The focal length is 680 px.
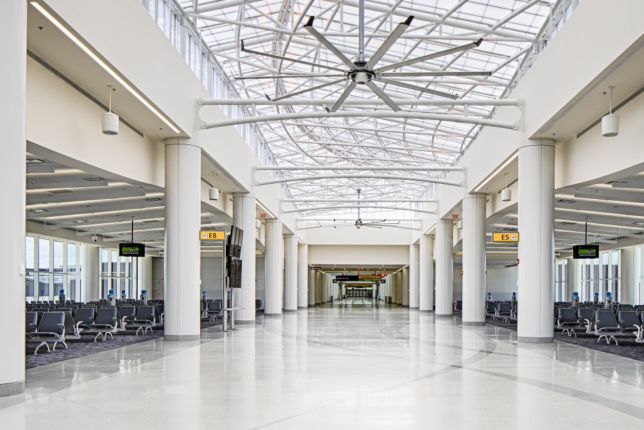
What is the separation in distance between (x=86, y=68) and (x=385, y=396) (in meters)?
7.56

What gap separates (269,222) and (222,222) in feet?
10.0

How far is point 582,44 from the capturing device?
12.2 metres

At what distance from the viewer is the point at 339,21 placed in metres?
22.6

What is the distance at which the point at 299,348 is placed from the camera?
14.3 m

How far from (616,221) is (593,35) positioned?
20107 mm

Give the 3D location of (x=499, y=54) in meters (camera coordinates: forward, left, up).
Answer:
(23.29, -6.13, 5.51)

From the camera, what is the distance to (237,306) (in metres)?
24.3

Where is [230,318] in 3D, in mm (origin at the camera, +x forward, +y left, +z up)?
(23434, 3146, -3566)

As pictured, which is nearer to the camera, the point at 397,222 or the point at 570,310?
the point at 570,310

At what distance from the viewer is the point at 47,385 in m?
8.82

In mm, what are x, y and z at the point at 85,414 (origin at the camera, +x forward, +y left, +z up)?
(6612, 2286, -1935)

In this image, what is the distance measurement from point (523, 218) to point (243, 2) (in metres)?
9.62

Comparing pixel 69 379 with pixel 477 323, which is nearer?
pixel 69 379

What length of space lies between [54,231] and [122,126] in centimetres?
2148

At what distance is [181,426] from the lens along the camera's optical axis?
19.6ft

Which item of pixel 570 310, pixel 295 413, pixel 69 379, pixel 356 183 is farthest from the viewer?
pixel 356 183

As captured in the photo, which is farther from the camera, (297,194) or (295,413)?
(297,194)

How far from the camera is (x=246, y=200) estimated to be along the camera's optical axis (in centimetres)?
2574

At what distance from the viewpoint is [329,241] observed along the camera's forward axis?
164 feet

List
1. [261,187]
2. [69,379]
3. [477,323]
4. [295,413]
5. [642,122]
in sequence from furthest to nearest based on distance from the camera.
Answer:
[261,187], [477,323], [642,122], [69,379], [295,413]

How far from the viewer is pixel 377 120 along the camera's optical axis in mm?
33419

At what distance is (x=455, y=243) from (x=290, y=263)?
37.0 ft
